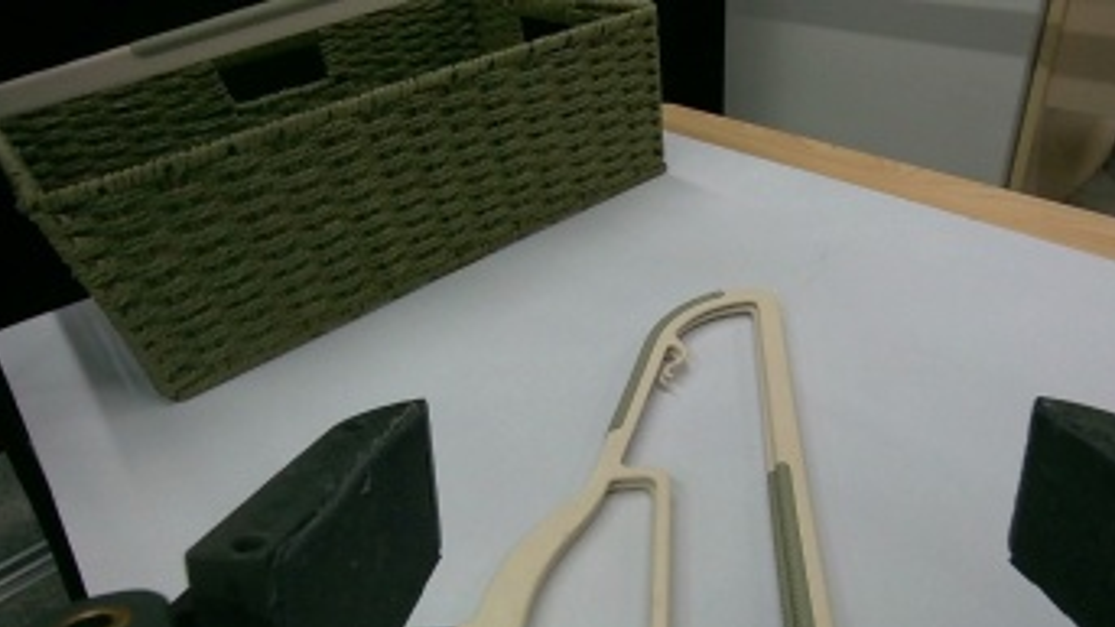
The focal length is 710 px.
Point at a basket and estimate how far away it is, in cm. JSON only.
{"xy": [245, 216], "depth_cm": 37.0}
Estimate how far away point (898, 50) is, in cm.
145.6
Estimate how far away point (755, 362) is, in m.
0.367
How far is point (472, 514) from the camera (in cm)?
30.4
